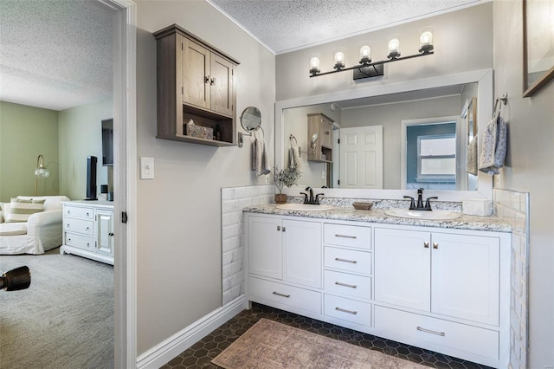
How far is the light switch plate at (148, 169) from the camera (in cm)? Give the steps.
Edge pixels: (147, 157), (147, 179)
True size ≈ 13.4 cm
Size in pixels = 179 − 157 = 22 px
Focal length ≈ 260 px
Distance from the camera = focal length × true size / size in pixels = 260 × 13.4 / 22 = 158.4 cm
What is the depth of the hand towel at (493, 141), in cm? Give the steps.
Edge pixels: (498, 115), (491, 174)
True size ≈ 34.8 cm
Size in pixels = √((498 − 491)² + (174 − 115)²) = 59 px
Distance from the camera = focal length × true size / size in pixels = 260 × 34.8 / 59 = 153.4 cm
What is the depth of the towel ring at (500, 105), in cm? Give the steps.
Edge pixels: (507, 93), (494, 115)
True size ≈ 16.0 cm
Size in pixels = √((507 − 494)² + (115 − 93)²) = 26 px
Distance from the camera = focal length × true size / size in pixels = 260 × 16.0 / 26 = 160.0 cm
